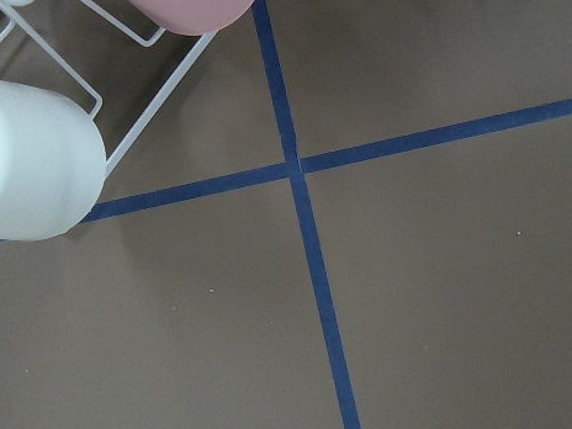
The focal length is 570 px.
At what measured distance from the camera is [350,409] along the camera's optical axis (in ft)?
1.17

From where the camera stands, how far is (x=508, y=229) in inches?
13.94

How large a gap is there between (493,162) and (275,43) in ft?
0.51

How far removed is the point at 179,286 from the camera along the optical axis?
1.184 ft

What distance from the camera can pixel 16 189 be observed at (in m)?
0.21

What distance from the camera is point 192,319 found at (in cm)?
36.1

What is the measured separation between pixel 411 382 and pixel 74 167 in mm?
235

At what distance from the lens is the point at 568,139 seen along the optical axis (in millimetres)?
353

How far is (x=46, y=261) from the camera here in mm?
364

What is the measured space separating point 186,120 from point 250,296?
11.8cm

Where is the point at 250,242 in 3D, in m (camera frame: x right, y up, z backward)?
(-0.022, -0.017, -0.360)

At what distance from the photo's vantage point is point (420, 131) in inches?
14.03

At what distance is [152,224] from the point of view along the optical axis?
36.2 cm

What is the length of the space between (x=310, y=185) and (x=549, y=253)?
0.15 metres

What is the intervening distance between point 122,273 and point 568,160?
28.6 cm

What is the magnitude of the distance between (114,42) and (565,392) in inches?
13.97

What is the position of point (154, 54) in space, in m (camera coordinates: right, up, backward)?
(-0.083, 0.101, -0.361)

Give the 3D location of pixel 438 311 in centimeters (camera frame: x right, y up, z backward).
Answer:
(9.4, -6.0, -35.5)
